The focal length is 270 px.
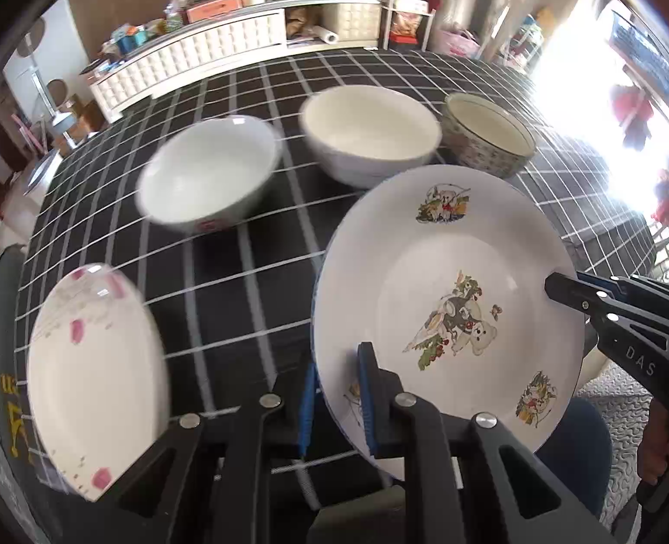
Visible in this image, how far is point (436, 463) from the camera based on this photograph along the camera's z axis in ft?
0.153

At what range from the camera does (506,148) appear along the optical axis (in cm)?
22.8

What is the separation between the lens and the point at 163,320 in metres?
0.174

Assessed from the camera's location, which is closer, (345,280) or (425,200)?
(345,280)

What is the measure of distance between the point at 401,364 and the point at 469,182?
115 mm

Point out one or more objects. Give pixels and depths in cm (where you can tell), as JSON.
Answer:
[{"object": "blue seat", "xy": [579, 444]}, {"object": "pink-flowered plate", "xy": [95, 375]}, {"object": "white cartoon-print plate", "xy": [445, 267], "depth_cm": 14.8}]

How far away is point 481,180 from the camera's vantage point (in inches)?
5.52

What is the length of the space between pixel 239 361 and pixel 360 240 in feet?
0.377

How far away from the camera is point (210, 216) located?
14.8 centimetres

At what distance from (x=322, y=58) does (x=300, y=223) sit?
14.34 inches

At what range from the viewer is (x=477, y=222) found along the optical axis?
152 mm

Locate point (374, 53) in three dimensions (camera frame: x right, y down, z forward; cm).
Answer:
(7.4, -41.3, 36.9)

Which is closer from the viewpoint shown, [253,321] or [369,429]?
[369,429]

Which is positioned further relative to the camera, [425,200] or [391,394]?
[425,200]

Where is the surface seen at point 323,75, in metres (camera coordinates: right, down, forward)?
(-0.016, -0.297, 0.319)

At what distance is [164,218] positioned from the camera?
5.95 inches

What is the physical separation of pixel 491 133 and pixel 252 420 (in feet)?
1.103

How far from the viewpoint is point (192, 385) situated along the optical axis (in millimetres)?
156
